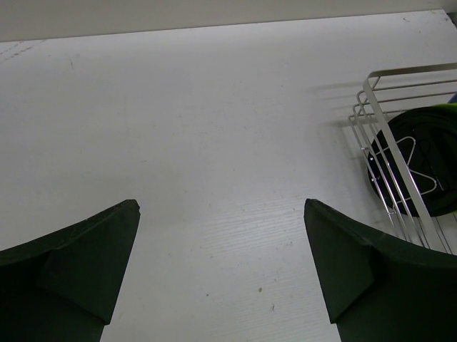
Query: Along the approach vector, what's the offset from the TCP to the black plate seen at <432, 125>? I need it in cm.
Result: 19.8 centimetres.
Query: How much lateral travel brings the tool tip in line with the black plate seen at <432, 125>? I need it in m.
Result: Right by 0.273 metres.
